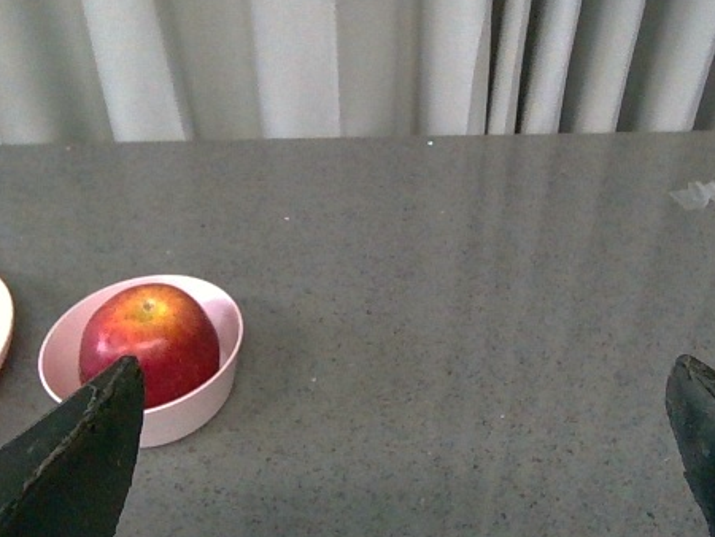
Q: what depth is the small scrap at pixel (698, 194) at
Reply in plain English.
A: The depth of the small scrap at pixel (698, 194) is 24.2 in.
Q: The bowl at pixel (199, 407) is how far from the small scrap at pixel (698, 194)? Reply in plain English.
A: The small scrap at pixel (698, 194) and the bowl at pixel (199, 407) sit about 20.2 in from each other.
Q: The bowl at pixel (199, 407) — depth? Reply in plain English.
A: From the viewpoint of this photo, the bowl at pixel (199, 407) is 14.6 in away.
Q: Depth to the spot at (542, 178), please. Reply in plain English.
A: From where the picture was taken, the spot at (542, 178) is about 25.2 in away.
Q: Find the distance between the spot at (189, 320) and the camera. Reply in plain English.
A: From the viewpoint of this photo, the spot at (189, 320) is 14.4 in away.
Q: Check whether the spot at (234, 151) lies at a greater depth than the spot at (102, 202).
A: Yes
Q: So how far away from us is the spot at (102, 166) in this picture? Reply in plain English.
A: The spot at (102, 166) lies at roughly 26.1 in from the camera.
